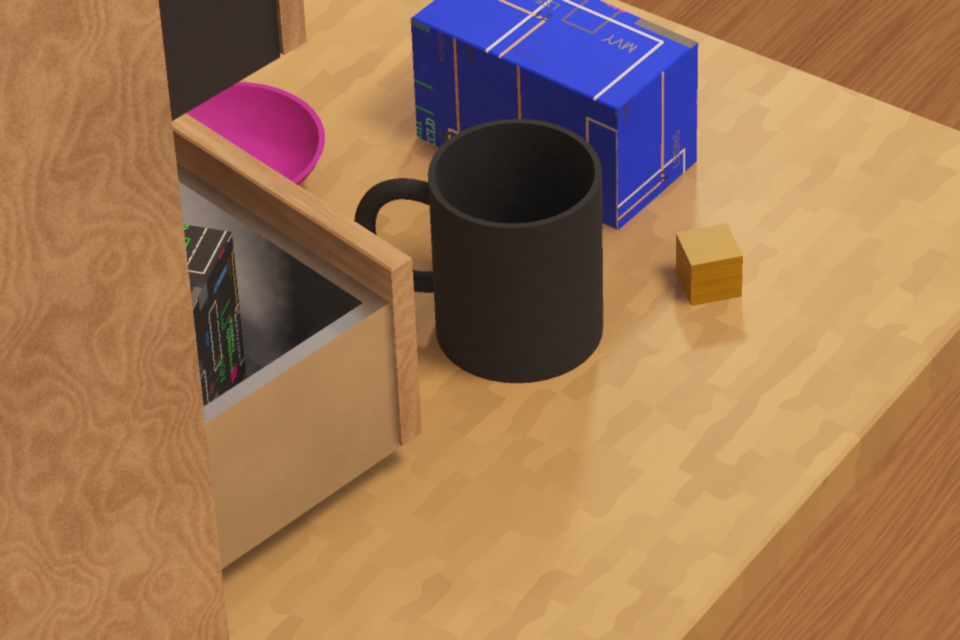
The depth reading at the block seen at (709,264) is 5 feet.
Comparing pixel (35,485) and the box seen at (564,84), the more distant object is the box seen at (564,84).
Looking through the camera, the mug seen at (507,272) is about 5 feet away.
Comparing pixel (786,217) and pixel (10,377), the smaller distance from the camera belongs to pixel (10,377).
